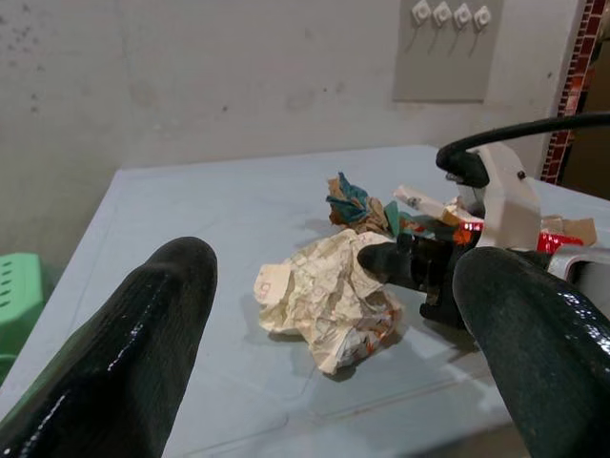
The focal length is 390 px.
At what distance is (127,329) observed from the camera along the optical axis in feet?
0.201

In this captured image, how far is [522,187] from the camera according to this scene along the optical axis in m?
0.237

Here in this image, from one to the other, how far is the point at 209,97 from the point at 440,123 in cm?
60.0

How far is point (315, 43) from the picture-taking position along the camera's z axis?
864 mm

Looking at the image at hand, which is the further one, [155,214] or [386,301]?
[155,214]

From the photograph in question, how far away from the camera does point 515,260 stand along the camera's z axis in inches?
3.37

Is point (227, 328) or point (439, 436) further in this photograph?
point (227, 328)

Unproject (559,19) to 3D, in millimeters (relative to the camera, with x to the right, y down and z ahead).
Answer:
(696, -582, 1076)

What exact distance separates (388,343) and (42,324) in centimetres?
27.2

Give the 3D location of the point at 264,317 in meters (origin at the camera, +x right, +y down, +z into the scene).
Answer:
(-0.036, 0.070, 0.303)

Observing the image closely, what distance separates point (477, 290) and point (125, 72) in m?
0.867

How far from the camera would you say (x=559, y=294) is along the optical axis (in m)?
0.071

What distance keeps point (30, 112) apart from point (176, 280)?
0.874m

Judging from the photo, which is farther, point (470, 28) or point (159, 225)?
point (470, 28)

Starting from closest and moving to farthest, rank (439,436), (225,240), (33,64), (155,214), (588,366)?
(588,366) < (439,436) < (225,240) < (155,214) < (33,64)

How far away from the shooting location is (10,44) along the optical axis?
69.5cm

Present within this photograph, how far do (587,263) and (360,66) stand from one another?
82.0 centimetres

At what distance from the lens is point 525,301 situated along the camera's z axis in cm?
7.5

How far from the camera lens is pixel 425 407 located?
0.767 feet

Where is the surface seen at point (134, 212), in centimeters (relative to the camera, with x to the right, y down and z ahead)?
(-25.5, -2.3, 56.0)

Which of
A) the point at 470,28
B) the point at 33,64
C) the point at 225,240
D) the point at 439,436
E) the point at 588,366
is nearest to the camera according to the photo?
the point at 588,366

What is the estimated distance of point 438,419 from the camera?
0.744ft

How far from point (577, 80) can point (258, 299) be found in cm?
132.5
